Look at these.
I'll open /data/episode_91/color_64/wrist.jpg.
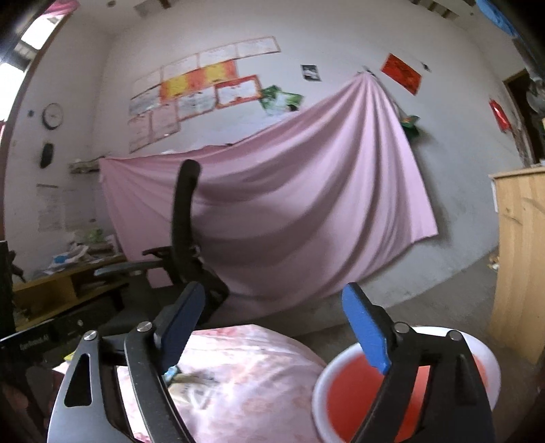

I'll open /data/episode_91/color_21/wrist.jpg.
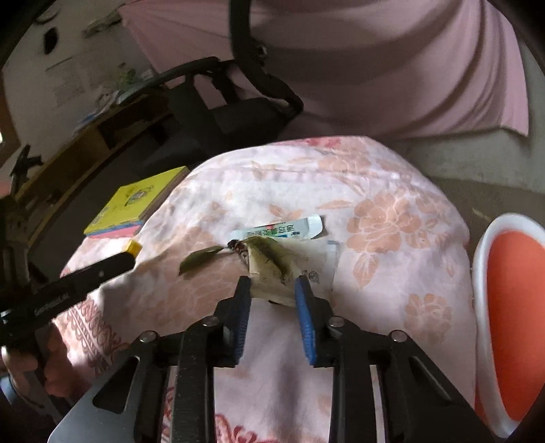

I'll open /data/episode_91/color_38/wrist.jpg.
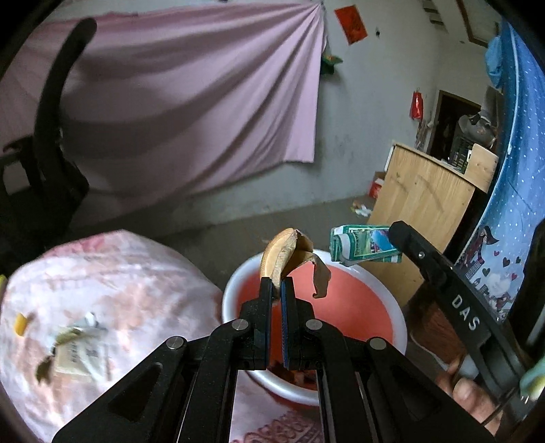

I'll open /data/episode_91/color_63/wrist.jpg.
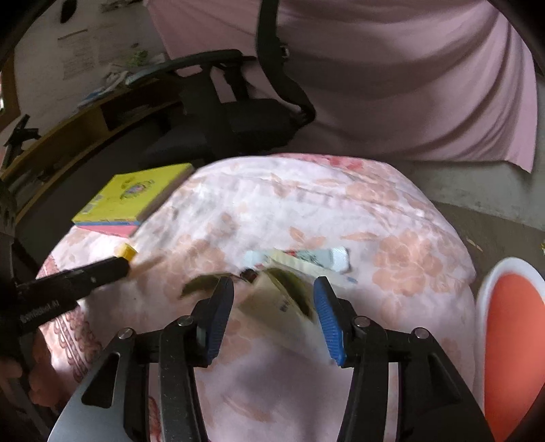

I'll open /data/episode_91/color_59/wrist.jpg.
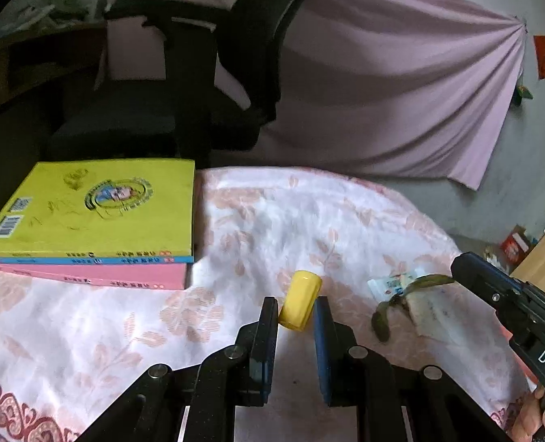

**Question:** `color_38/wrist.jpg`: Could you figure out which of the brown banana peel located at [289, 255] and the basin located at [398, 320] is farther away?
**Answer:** Looks like the basin.

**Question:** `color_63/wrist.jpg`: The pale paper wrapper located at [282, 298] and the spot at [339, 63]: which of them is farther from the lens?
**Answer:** The spot at [339, 63] is more distant.

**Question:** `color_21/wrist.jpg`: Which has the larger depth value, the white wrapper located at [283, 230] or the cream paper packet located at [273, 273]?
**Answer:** That would be the white wrapper.

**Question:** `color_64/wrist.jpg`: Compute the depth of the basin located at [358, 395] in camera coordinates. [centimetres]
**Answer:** Roughly 22.2 cm from the viewpoint.

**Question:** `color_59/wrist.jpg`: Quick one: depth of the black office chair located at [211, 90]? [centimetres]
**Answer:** Close to 32.4 cm.

